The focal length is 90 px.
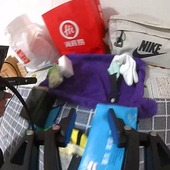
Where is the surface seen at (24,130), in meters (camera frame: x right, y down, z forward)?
(-0.228, 0.166, 0.245)

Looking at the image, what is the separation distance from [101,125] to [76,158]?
9.9 cm

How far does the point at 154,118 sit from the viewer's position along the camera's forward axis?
6.47 inches

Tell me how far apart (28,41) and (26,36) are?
0.031m

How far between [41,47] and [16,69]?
67.7 cm

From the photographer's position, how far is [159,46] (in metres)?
0.214

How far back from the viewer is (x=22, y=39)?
0.990 feet

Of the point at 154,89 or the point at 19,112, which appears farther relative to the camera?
the point at 19,112

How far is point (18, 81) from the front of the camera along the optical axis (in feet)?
0.550

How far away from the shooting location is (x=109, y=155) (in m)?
0.110

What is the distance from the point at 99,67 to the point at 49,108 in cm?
23.4

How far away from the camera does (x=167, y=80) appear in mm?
217

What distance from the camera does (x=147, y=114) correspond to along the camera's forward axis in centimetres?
17.4

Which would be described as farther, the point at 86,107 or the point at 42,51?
the point at 42,51

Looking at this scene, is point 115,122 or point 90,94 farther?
point 90,94

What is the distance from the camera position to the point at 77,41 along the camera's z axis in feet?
1.114

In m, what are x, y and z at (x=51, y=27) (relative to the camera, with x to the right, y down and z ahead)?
(-0.156, -0.252, 0.319)

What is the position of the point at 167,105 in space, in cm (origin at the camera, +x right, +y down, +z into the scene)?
(22.1, 5.5, 16.1)

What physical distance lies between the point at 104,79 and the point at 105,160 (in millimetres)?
239

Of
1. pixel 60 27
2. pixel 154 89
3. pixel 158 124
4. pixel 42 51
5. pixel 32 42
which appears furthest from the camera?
pixel 42 51

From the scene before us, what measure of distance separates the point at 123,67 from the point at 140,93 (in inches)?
3.66

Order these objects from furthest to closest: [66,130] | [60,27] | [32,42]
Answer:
[32,42]
[60,27]
[66,130]

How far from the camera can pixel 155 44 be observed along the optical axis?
0.712 feet
